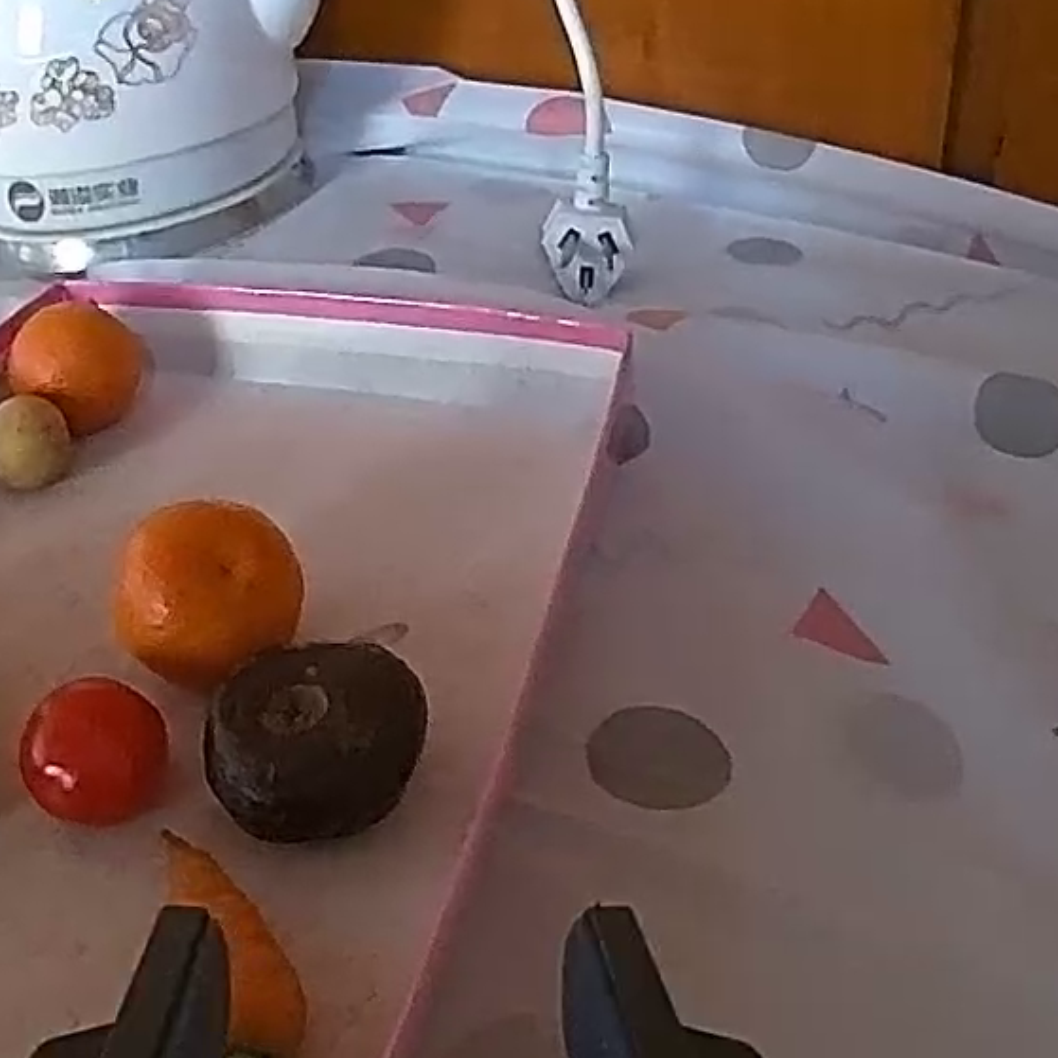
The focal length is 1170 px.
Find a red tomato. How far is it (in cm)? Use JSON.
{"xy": [93, 750], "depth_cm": 21.4}
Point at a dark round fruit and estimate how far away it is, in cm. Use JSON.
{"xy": [317, 740], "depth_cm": 20.9}
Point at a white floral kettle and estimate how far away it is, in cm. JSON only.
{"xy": [118, 65], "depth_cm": 38.0}
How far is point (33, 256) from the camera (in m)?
0.437
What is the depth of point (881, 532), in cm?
28.4
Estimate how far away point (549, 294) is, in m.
0.391
